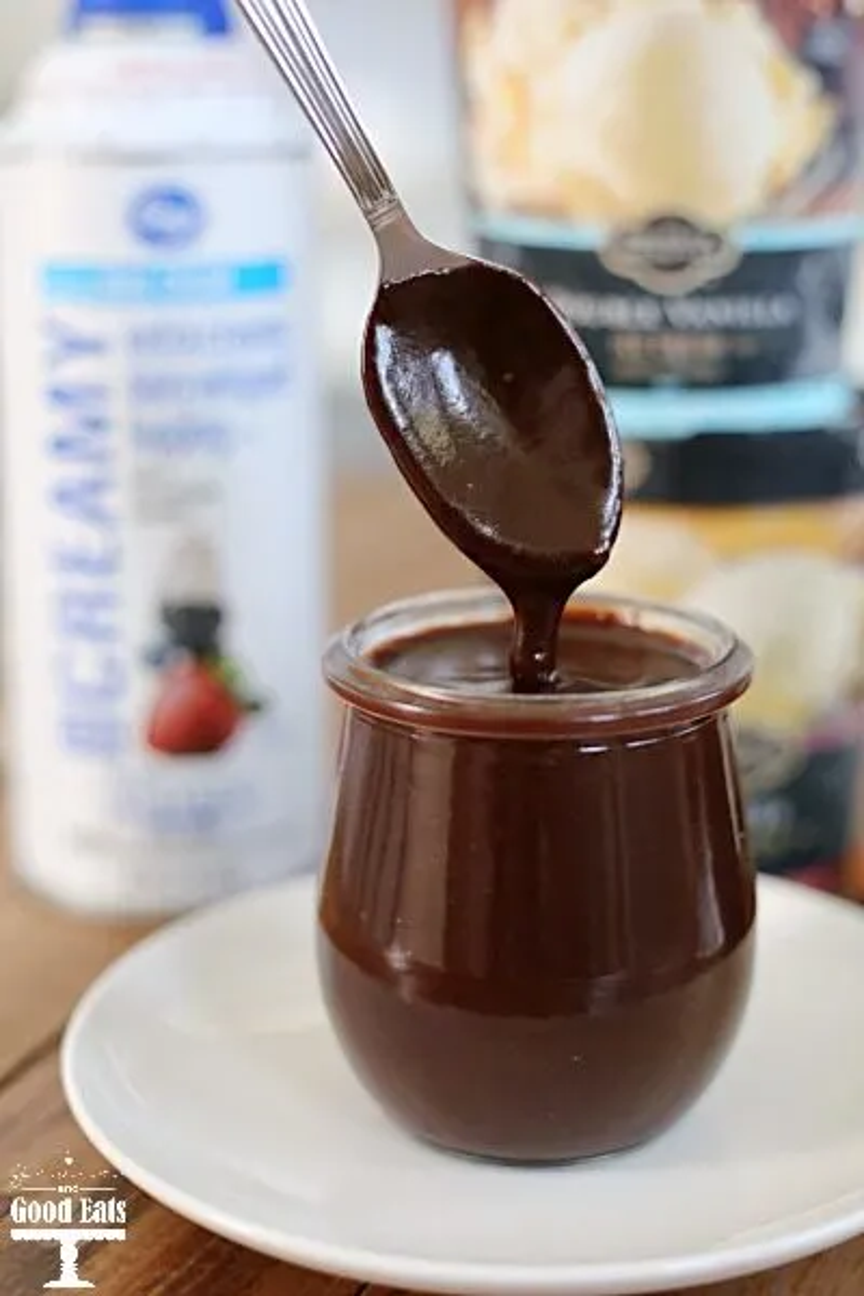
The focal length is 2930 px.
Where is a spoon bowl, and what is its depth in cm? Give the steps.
Location: (493, 417)
Edges: (385, 253), (579, 582)
Apparent span = √((579 − 385)² + (582 − 253)²) = 382 px
Actual span ≈ 6.3 cm
Depth = focal length × actual span ÷ apparent span = 2930 × 6.3 ÷ 382 = 48.3 cm
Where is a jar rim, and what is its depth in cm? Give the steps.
Location: (536, 709)
Edges: (325, 666), (748, 675)
Apparent span = √((748 − 325)² + (675 − 666)²) = 423 px
Actual span ≈ 6.9 cm
Depth = focal length × actual span ÷ apparent span = 2930 × 6.9 ÷ 423 = 47.8 cm
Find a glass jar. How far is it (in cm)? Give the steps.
Location: (536, 884)
Edges: (532, 1161), (579, 599)
Apparent span = √((579 − 532)² + (1161 − 599)²) = 564 px
Actual span ≈ 9.1 cm
Depth = focal length × actual span ÷ apparent span = 2930 × 9.1 ÷ 564 = 47.3 cm
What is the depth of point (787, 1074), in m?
0.510
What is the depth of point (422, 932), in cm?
47.1
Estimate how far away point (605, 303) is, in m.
0.589
